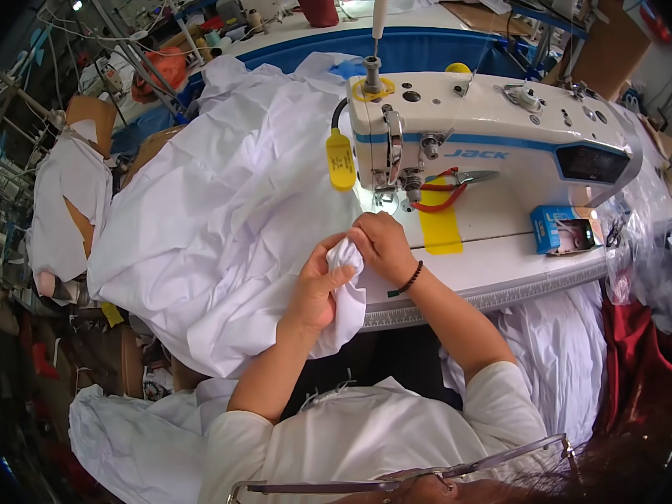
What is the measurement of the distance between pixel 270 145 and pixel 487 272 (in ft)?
1.57

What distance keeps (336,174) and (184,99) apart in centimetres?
87.4

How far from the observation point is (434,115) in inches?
7.86

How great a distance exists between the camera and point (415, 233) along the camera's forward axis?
402 mm

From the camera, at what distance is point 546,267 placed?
34.1 cm

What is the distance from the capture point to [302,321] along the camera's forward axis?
1.006ft

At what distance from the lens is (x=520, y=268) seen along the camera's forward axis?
1.144ft

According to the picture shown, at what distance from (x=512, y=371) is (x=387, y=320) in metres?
0.20

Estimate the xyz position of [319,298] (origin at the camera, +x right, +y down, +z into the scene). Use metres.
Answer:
(-0.020, 0.055, 0.302)

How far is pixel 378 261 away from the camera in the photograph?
31.6 centimetres

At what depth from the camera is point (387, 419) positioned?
0.871ft

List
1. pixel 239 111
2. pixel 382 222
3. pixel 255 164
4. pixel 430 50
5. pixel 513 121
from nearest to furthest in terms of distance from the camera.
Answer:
pixel 513 121 → pixel 382 222 → pixel 255 164 → pixel 239 111 → pixel 430 50

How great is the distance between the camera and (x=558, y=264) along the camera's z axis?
1.113 feet

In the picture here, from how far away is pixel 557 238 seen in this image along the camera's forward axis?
0.31m

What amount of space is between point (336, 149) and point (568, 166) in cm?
29.4

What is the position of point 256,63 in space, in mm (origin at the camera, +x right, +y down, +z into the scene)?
(-274, -642, 677)

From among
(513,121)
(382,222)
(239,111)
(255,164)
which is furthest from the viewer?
(239,111)

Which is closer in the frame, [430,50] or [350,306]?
[350,306]

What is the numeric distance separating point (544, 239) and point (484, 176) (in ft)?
0.52

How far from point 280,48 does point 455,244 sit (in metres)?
0.83

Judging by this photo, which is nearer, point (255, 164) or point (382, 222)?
point (382, 222)

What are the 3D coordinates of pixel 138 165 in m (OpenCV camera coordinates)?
(-0.620, -0.269, 0.598)

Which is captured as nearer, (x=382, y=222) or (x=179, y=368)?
(x=382, y=222)
